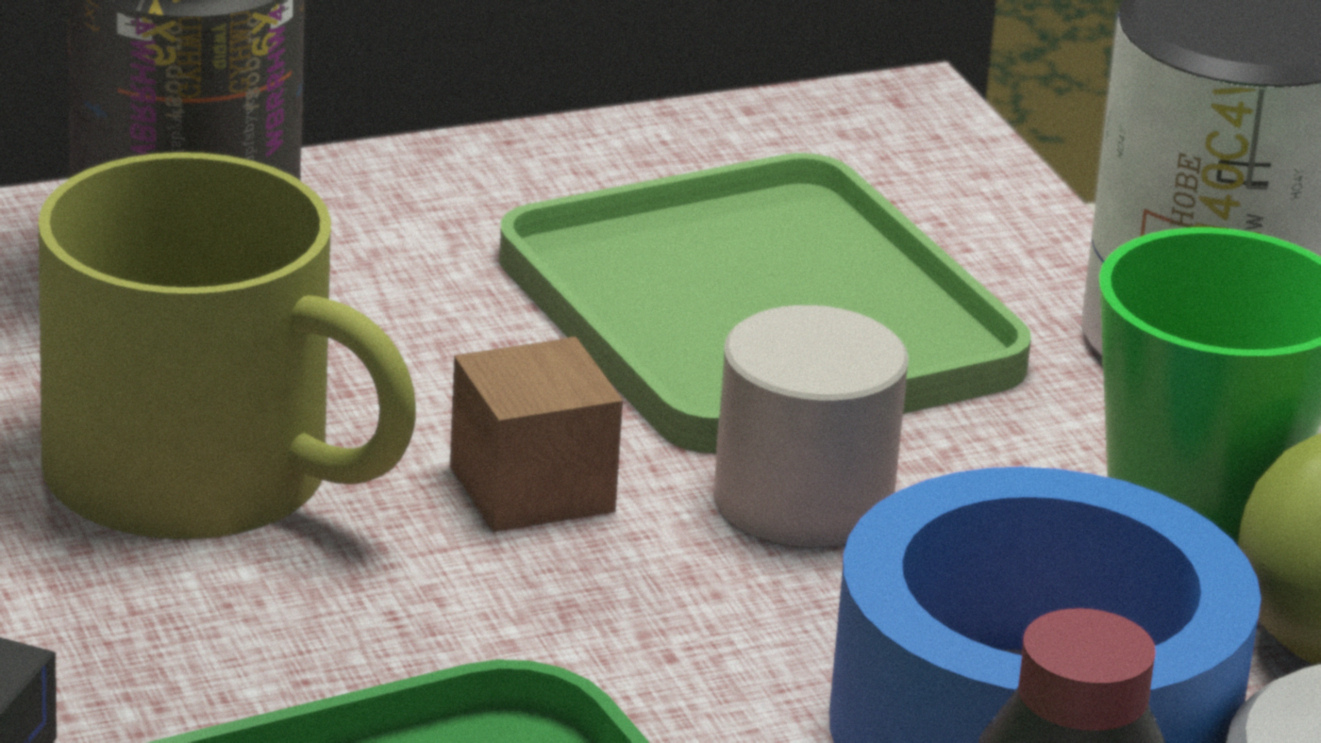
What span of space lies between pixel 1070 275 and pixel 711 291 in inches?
4.45

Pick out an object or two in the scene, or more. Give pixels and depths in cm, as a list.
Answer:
- mug [198, 364]: 121.7 cm
- cube [535, 434]: 124.6 cm

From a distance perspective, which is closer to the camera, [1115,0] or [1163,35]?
[1163,35]

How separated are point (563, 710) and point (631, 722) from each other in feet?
0.086

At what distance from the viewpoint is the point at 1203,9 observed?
1.313 metres

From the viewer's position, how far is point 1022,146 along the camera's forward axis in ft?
4.830

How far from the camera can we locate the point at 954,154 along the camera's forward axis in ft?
4.807

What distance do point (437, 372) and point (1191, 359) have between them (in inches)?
9.19

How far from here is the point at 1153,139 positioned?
1305 mm

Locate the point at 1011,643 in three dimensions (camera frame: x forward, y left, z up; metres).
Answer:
(1.221, -0.093, -0.072)

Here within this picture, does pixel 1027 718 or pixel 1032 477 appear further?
pixel 1032 477

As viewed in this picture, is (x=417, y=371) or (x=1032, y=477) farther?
(x=417, y=371)

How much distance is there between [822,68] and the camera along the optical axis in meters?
1.718

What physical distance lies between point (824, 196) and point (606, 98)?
286 millimetres

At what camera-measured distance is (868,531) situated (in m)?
1.179

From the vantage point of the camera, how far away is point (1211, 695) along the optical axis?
1139mm

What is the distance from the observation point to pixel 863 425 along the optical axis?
124.2 centimetres

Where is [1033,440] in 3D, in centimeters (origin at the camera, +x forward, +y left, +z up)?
(131.5, -10.7, -2.0)
